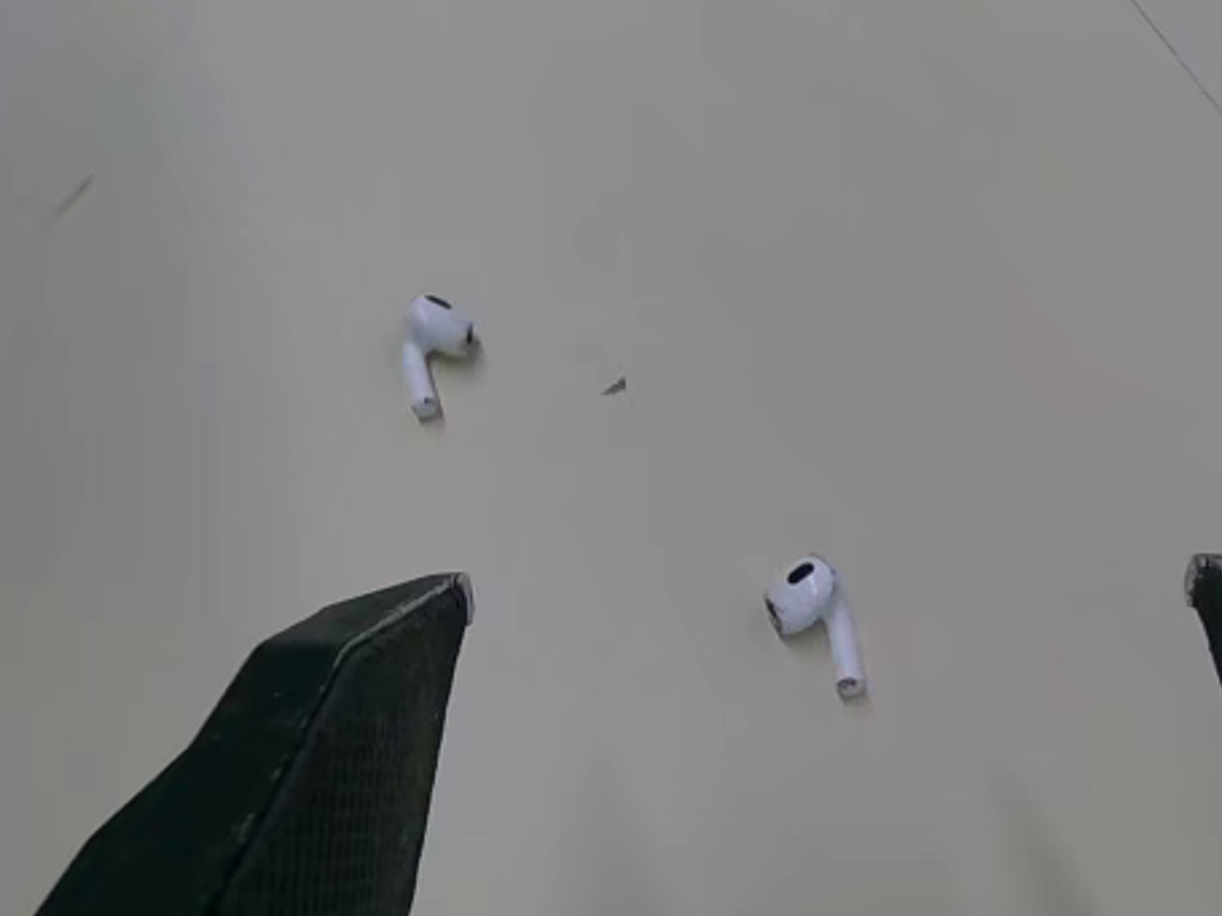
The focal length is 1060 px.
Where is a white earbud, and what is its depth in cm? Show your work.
Pixel: (444, 331)
Endpoints: (408, 387), (453, 308)
Span in pixels = √((453 − 408)² + (387 − 308)²) = 91 px
True span ≈ 2.1 cm
Distance = focal length × true span ÷ span in pixels = 1060 × 2.1 ÷ 91 = 24.5 cm
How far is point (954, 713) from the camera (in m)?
0.216
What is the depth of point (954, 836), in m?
0.203
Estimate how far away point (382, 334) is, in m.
0.252
